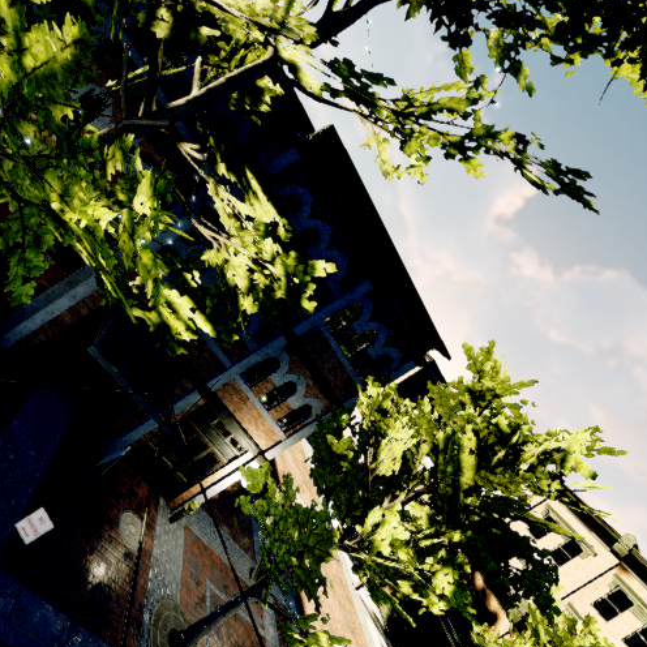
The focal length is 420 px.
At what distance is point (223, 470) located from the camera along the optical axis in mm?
12824

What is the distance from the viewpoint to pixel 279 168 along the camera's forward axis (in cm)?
982

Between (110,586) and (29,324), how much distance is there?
628 cm

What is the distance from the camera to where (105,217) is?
3.66 m

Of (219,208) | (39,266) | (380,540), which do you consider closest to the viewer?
(39,266)

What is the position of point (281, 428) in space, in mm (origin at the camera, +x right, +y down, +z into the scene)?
(-1337, 3162, 12838)

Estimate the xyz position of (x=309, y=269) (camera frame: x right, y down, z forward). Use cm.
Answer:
(-25, -92, 694)

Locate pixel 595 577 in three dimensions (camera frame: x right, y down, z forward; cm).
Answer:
(1505, 1408, 2563)

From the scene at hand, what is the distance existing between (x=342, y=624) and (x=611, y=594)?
49.0 feet

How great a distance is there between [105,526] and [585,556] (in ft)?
91.1

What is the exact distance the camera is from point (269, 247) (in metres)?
8.09

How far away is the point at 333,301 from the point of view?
37.9 ft

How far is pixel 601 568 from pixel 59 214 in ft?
105

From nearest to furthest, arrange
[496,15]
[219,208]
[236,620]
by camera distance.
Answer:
[496,15] < [219,208] < [236,620]

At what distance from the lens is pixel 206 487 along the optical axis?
42.2 feet

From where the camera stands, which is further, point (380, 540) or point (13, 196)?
point (380, 540)

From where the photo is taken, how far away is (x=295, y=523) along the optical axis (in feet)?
32.1

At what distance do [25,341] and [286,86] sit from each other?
901 centimetres

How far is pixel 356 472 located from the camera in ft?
34.2

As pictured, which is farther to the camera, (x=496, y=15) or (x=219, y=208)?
(x=219, y=208)

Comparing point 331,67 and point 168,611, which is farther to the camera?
point 168,611

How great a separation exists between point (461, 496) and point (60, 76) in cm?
897

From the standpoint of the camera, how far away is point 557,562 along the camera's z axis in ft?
89.2
